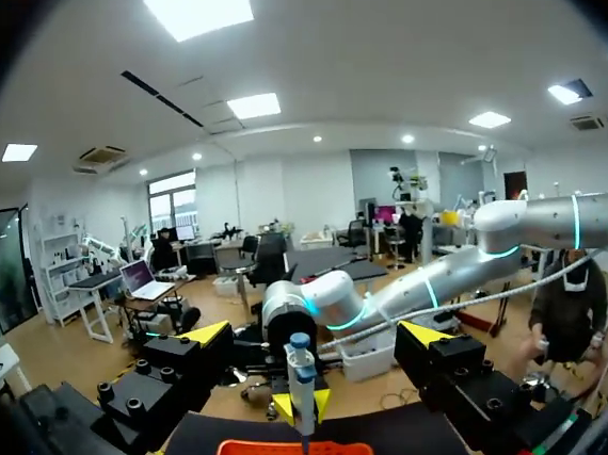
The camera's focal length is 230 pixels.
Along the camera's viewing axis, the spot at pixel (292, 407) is 0.19 metres out.
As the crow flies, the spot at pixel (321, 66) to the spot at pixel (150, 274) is 2.55 metres.
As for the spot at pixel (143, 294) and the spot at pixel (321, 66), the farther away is the spot at pixel (321, 66).
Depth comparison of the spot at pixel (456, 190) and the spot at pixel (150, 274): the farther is the spot at pixel (456, 190).
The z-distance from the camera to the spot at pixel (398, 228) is 4.04 metres.
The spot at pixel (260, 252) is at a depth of 2.80 metres.
